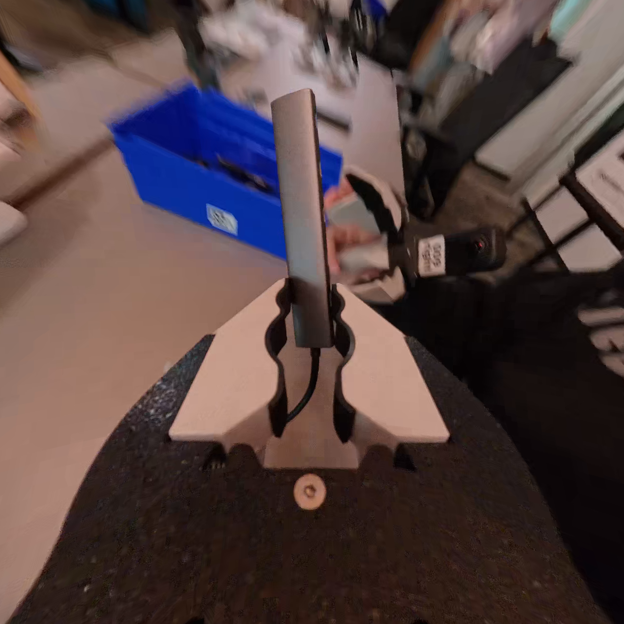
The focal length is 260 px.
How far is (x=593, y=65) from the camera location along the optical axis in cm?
261.7

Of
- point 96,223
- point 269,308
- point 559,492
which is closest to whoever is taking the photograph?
point 269,308

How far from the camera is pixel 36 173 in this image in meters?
0.37

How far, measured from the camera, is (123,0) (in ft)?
7.17

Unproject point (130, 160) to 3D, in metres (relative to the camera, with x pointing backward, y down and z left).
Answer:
(-0.343, -0.199, 0.238)

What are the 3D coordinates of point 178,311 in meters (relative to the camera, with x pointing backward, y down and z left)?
(-0.328, 0.000, 0.168)

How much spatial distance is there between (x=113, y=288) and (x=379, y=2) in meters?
3.96

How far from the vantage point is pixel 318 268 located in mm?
132

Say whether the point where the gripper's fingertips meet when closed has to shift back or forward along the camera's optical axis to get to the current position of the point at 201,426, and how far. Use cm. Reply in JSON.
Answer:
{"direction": "back", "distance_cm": 8.7}

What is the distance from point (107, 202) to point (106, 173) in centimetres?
6.7

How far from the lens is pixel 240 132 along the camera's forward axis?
475 millimetres

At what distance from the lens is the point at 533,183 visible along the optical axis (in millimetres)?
3147

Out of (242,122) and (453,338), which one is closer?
(453,338)

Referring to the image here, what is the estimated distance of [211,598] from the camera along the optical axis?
0.126 ft

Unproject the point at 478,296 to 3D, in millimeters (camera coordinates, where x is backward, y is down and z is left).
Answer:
(-429, -25, -273)

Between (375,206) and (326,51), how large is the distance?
1.26m

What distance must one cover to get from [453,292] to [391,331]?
381 mm

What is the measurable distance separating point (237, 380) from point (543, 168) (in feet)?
14.26

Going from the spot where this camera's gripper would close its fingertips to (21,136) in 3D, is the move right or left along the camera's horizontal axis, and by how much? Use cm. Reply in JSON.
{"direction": "left", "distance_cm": 30.2}

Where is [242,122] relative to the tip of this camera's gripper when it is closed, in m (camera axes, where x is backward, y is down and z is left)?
(-0.310, -0.321, 0.123)

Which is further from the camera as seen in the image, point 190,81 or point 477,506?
point 190,81

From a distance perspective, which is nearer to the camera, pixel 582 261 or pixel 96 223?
pixel 96 223

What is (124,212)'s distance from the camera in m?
0.38

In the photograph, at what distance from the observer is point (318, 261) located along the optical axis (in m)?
0.13

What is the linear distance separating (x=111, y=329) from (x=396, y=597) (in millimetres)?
347

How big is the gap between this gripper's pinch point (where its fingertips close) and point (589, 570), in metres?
0.40

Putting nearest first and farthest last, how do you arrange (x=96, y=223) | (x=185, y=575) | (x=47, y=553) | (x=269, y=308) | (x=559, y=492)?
(x=185, y=575)
(x=269, y=308)
(x=47, y=553)
(x=559, y=492)
(x=96, y=223)
